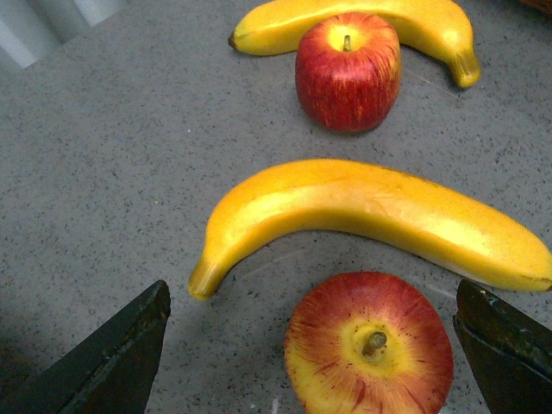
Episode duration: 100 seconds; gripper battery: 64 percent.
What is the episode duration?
100 seconds
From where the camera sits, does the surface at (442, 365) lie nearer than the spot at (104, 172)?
yes
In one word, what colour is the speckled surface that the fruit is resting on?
Grey
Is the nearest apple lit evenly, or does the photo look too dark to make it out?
The light is bright enough to see the nearest apple clearly.
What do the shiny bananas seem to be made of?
They look like artificial fruit made of smooth, glossy plastic.
